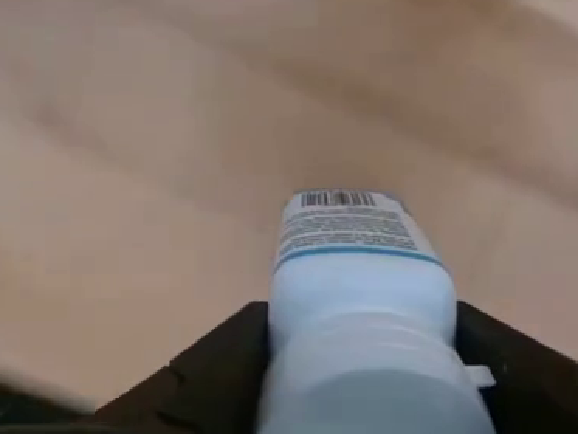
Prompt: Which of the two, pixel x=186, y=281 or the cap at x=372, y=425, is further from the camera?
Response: Pixel x=186, y=281

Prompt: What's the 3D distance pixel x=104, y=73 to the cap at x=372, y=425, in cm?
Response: 12.8 centimeters

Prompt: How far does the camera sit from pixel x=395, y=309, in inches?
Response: 3.4 inches

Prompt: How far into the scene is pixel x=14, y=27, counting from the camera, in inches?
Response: 5.9 inches

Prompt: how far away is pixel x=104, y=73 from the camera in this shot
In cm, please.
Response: 15.3 centimeters

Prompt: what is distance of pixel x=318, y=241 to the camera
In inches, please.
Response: 4.0 inches

